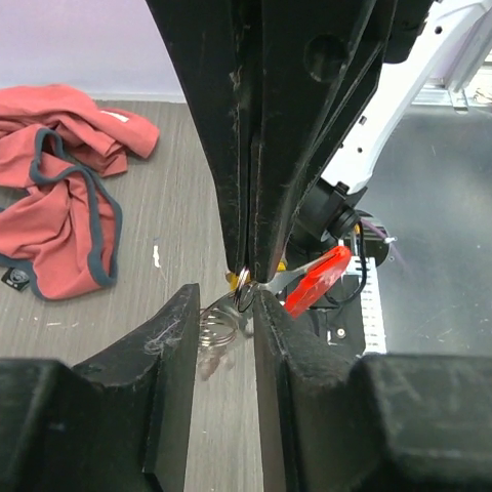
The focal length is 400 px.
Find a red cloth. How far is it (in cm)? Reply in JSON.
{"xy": [58, 233], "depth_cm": 52.3}
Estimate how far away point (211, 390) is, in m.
0.455
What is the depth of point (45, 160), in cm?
52.5
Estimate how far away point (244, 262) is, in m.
0.131
